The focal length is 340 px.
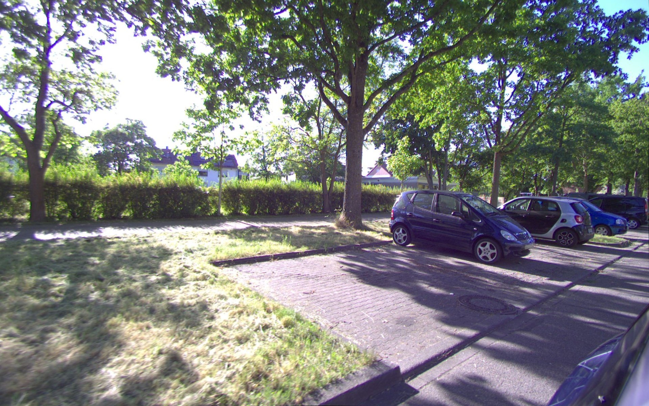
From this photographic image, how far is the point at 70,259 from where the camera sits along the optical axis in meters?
6.03

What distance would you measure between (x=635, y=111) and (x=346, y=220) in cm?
2933

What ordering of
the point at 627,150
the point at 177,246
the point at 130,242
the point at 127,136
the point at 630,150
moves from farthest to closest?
the point at 127,136
the point at 630,150
the point at 627,150
the point at 130,242
the point at 177,246

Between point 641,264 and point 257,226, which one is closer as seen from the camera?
point 641,264

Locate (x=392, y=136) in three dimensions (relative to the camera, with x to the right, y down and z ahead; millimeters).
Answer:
(6429, -5392, 29864)

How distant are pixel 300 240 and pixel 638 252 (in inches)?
392

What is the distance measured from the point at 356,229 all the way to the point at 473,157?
89.1 ft

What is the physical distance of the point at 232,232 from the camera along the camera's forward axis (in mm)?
10582

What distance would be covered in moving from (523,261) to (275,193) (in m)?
13.1

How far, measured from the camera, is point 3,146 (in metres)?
11.9

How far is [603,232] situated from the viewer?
13.2m

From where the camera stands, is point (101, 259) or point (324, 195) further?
point (324, 195)

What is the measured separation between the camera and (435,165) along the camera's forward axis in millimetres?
36327

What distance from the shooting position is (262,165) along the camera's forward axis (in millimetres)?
59795

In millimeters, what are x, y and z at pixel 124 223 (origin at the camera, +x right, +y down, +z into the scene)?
(-7403, 887, 12695)

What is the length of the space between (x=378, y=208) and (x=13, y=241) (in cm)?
2028

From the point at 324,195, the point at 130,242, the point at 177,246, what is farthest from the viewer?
the point at 324,195

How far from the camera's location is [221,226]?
13.1m

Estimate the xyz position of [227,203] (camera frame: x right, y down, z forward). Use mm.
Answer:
(-4935, 211, 17850)

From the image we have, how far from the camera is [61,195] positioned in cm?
1280

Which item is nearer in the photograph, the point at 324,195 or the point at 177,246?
the point at 177,246

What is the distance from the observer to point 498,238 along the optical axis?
7.61 metres

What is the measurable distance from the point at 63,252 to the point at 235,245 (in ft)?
10.9
